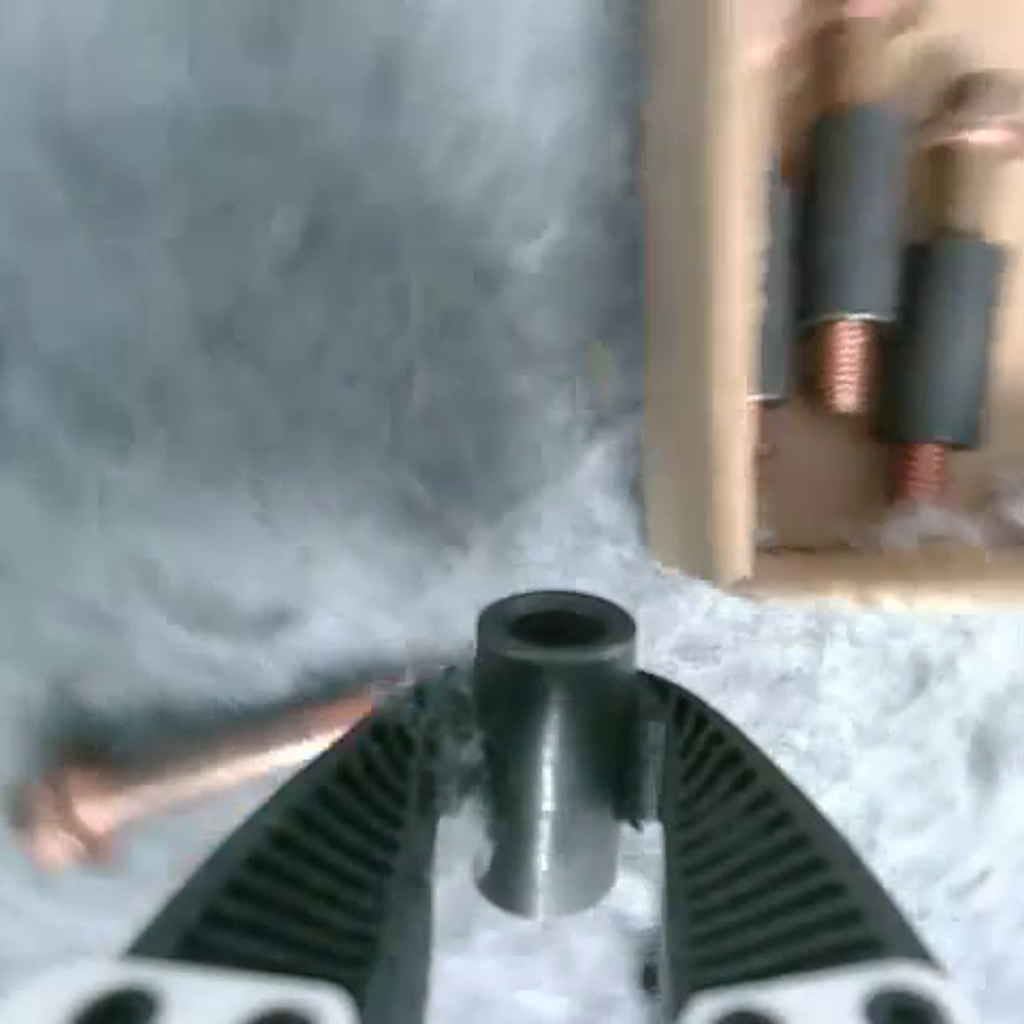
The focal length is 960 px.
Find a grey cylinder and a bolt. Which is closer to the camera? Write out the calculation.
Grey cylinder: pixel (555, 670), depth ~ 10.6 cm
Bolt: pixel (986, 126), depth ~ 16.6 cm
Comparison: 10.6 < 16.6
Closer to the camera: grey cylinder
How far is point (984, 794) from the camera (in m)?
0.181
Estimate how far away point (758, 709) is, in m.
0.175
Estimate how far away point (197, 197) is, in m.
0.158
